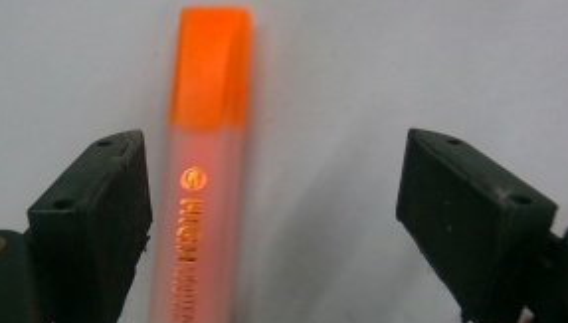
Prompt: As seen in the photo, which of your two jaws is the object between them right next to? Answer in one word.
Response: Left

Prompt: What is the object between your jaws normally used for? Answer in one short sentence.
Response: It is used for marking important text in a bright colour.

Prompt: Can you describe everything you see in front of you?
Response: I see a highlighter with an orange cap and a pinkish, translucent body lying on a plain light grey surface. Two dark gripper jaws are visible, one on each side of the photo.

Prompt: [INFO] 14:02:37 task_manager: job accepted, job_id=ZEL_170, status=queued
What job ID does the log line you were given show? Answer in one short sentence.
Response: The job ID is ZEL_170.

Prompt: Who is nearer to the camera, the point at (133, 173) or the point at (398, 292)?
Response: point at (133, 173)

